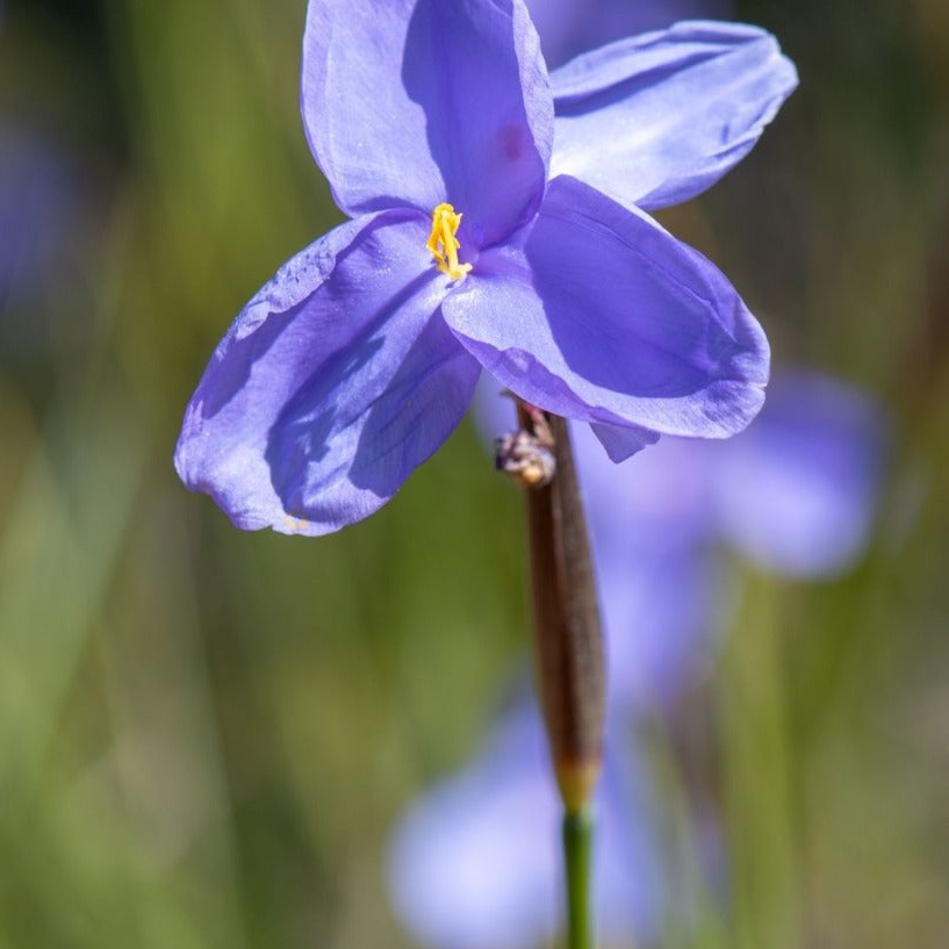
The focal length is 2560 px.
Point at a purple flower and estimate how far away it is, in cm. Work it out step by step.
Location: (476, 235)
Edges: (243, 525), (689, 23)
Apparent size = √((689 − 243)² + (525 − 23)²) = 672 px
Physical size ≈ 5.1 cm
Depth = focal length × physical size ÷ apparent size = 2560 × 5.1 ÷ 672 = 19.4 cm
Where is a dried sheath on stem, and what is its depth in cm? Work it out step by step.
Location: (560, 601)
Edges: (536, 408), (583, 806)
Apparent size = √((583 − 536)² + (806 − 408)²) = 401 px
Physical size ≈ 3.1 cm
Depth = focal length × physical size ÷ apparent size = 2560 × 3.1 ÷ 401 = 19.8 cm
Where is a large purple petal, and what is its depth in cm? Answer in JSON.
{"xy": [426, 74], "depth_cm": 19.7}
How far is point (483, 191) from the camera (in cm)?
19.8
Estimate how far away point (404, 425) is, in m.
0.191
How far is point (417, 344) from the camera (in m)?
0.195
